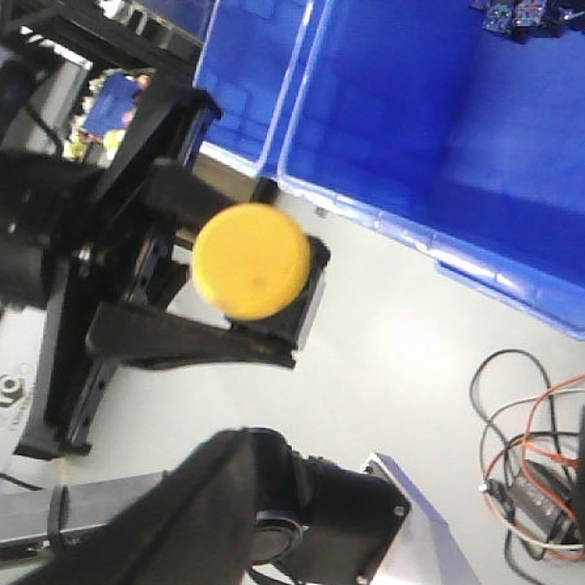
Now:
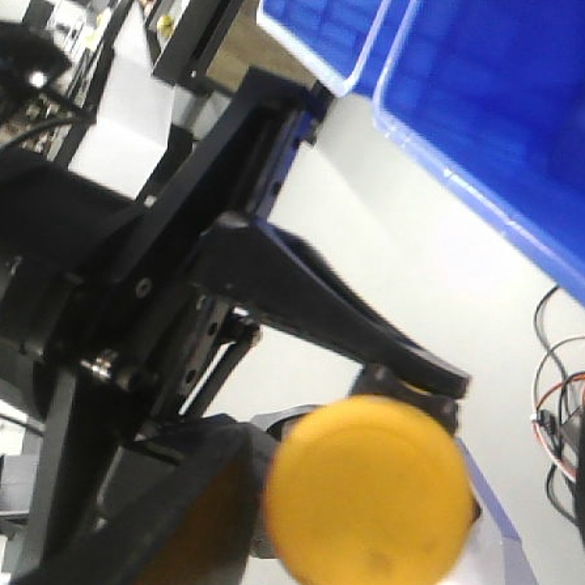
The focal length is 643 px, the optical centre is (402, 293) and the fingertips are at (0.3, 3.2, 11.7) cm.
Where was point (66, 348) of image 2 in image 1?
[62, 239]
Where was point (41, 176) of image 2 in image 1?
[39, 158]
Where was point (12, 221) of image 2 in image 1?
[19, 176]
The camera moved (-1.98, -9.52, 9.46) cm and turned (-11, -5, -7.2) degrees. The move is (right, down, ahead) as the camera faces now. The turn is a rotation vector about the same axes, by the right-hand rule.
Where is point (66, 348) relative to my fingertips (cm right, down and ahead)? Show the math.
Same point in image 1: (62, 239)
Lens distortion: small
With the camera's turn undone = (62, 239) rotated by (11, 5, 7.2) degrees = (136, 77)
Shift in y = 77 - 348 = -271 px
Pixels from centre = 77 - 293 = -216 px
Depth = (focal length × move down - pixels from centre × move ahead) / shift = (643 × (-9.52) - (-216) × 9.46) / (-271) = (-6121.36 - (-2043.36)) / (-271) = -4078 / (-271) = 15.0 cm
Right of the camera = (x - centre x) × depth / focal length = (66 - 402) × 15.0 / 643 = -7.8 cm
Down from the camera = (y - centre y) × depth / focal length = (348 - 293) × 15.0 / 643 = 1.3 cm
Offset = (right, down, depth) - fingertips = (-7.8, 1.3, 15.0) - (0.3, 3.2, 11.7) = (-8.1, -1.9, 3.3) cm
Between the fingers? no
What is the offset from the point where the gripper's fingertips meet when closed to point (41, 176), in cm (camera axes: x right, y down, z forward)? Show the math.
Same point in image 1: (39, 158)
Lens distortion: small
With the camera's turn undone = (39, 158) rotated by (11, 5, 7.2) degrees = (116, -12)
Shift in y = -12 - 176 = -188 px
Pixels from centre = -12 - 293 = -305 px
Depth = (focal length × move down - pixels from centre × move ahead) / shift = (643 × (-9.52) - (-305) × 9.46) / (-188) = (-6121.36 - (-2885.3)) / (-188) = -3236.06 / (-188) = 17.2 cm
Right of the camera ≈ -9.5 cm
Down from the camera ≈ -3.1 cm
Offset = (right, down, depth) - fingertips = (-9.5, -3.1, 17.2) - (0.3, 3.2, 11.7) = (-9.8, -6.3, 5.5) cm
Between the fingers? no
